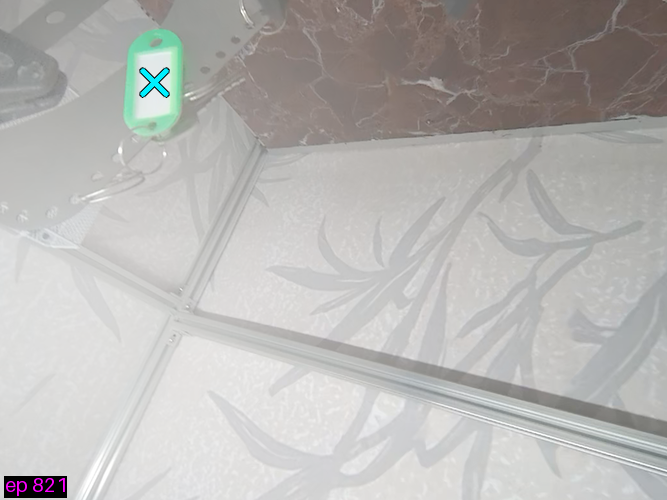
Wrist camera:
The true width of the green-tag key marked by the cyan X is two centimetres.
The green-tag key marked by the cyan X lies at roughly seventeen centimetres from the camera.
